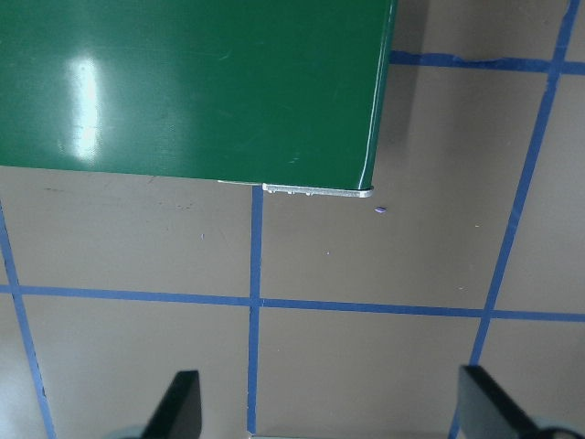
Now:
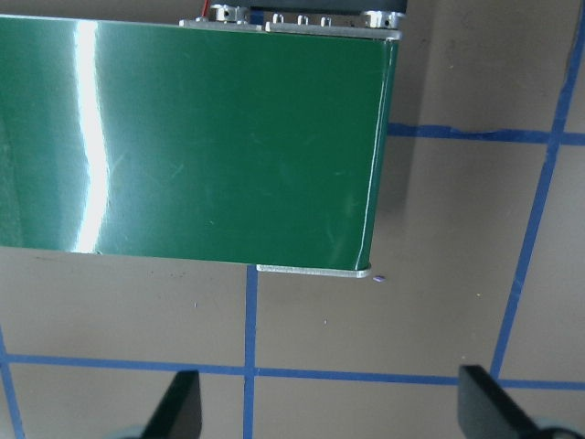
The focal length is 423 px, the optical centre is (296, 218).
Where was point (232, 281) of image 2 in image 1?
[238, 213]
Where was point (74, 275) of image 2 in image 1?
[84, 207]
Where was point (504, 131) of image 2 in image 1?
[505, 59]
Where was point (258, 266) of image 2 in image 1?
[262, 189]
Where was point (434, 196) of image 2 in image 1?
[436, 126]
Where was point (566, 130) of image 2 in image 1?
[566, 58]
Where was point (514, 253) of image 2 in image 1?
[512, 185]
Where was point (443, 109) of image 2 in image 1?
[446, 36]
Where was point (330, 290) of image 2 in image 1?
[333, 221]
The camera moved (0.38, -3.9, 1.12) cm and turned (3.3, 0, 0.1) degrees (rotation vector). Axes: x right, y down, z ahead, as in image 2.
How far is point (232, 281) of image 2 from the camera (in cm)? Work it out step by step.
Same point in image 1: (238, 213)
Lens distortion: small
Without the rotation = (238, 213) rotated by (-3.3, 0, -0.1) degrees = (238, 237)
Shift in y = 237 − 281 = -44 px
Pixels from centre = 237 − 218 = 19 px
Depth = (focal length × move down − pixels from centre × move ahead) ÷ shift = (423 × (-3.9) − 19 × 1.12) ÷ (-44) = (-1649.7 − 21.28) ÷ (-44) = -1670.98 ÷ (-44) = 38.0 cm
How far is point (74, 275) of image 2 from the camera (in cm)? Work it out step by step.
Same point in image 1: (84, 207)
Lens distortion: small
Without the rotation = (84, 207) rotated by (-3.3, 0, -0.1) degrees = (84, 232)
Shift in y = 232 − 275 = -43 px
Pixels from centre = 232 − 218 = 14 px
Depth = (focal length × move down − pixels from centre × move ahead) ÷ shift = (423 × (-3.9) − 14 × 1.12) ÷ (-43) = (-1649.7 − 15.68) ÷ (-43) = -1665.38 ÷ (-43) = 38.7 cm
